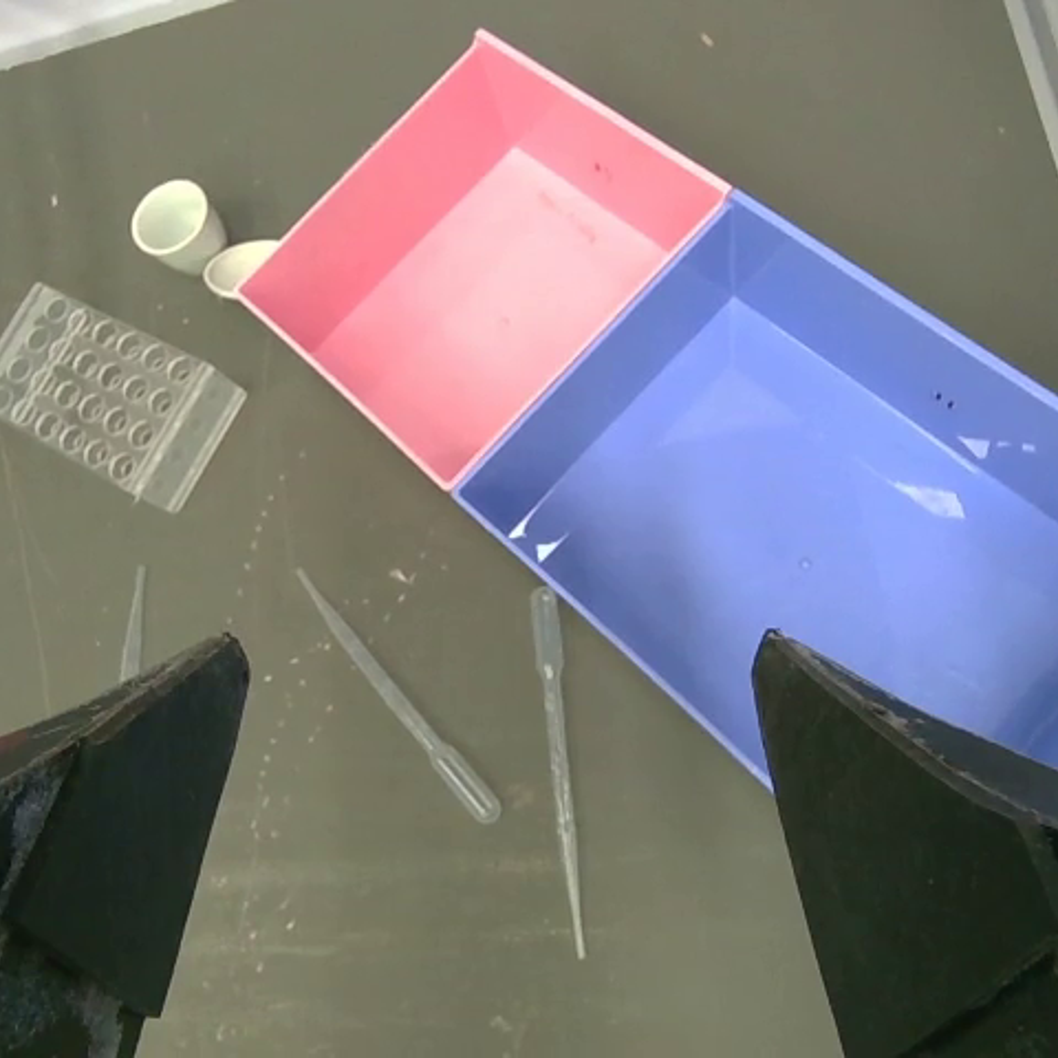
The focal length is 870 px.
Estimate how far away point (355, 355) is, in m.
0.45
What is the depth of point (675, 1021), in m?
0.34
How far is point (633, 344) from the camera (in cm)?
36.6
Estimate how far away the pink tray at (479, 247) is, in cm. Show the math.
Physical size ≈ 18.5 cm
Opposite edges: (342, 389), (608, 111)
Size in the image = √((608 - 342)² + (389 - 111)²) = 385 px
Depth = focal length × physical size / size in the image = 870 × 18.5 / 385 = 41.8 cm
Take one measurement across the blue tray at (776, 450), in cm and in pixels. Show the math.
Physical size ≈ 17.9 cm
Opposite edges: (692, 716), (1011, 368)
Size in the image = √((1011 - 692)² + (716 - 368)²) = 472 px
